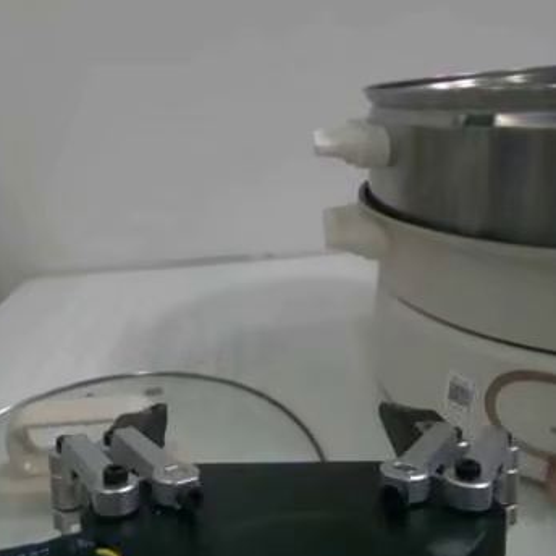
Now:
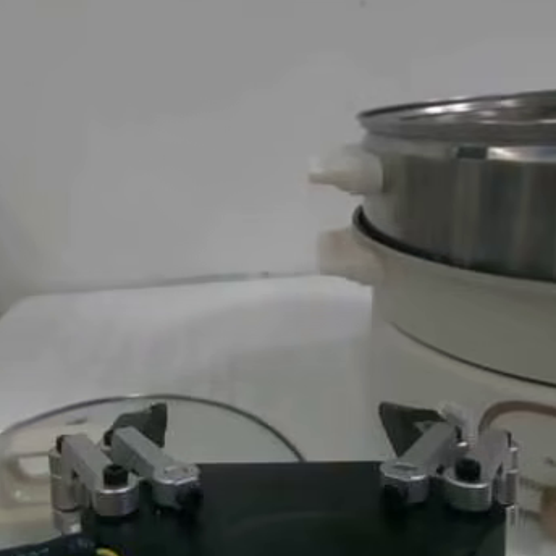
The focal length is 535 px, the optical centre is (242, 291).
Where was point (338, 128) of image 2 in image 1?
[343, 103]
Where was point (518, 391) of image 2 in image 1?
[524, 361]
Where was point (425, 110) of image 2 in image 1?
[433, 86]
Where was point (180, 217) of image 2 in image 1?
[183, 197]
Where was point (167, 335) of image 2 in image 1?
[171, 314]
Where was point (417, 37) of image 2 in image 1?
[422, 13]
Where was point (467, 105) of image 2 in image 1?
[475, 81]
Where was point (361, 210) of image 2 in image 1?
[366, 186]
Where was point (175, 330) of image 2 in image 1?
[179, 310]
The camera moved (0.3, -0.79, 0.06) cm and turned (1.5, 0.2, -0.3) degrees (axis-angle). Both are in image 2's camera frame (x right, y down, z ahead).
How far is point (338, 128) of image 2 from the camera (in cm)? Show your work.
In image 1: (343, 103)
Lens distortion: small
Without the rotation = (343, 103) rotated by (-1.5, -0.2, 0.3) degrees = (341, 119)
Parallax in y = 119 - 128 = -9 px, too small to triangulate
Depth by eye ≈ 66.8 cm
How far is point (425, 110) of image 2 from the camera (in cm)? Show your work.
In image 1: (433, 86)
Lens distortion: small
Without the rotation = (433, 86) rotated by (-1.5, -0.2, 0.3) degrees = (430, 103)
Parallax in y = 103 - 110 = -7 px, too small to triangulate
Depth by eye ≈ 43.3 cm
